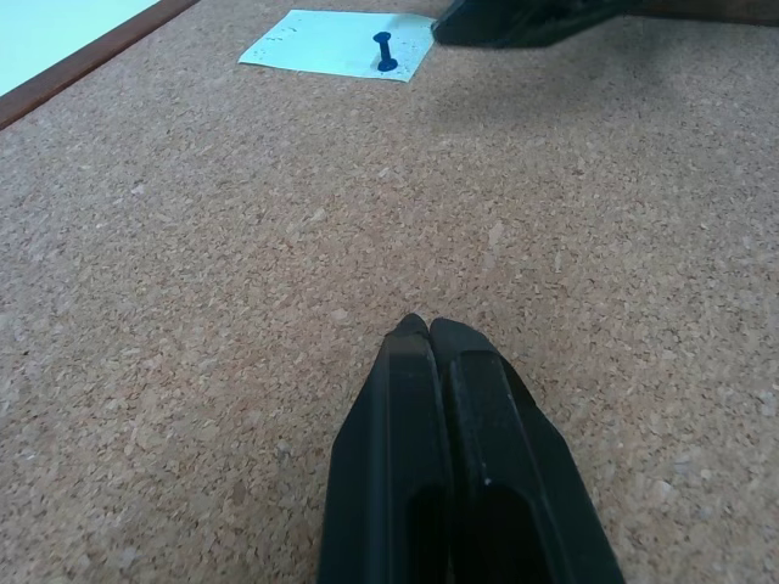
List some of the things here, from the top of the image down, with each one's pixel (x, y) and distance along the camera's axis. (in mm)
- light blue paper note: [340, 43], 202 mm
- blue push pin: [387, 63], 184 mm
- cork board: [207, 258], 130 mm

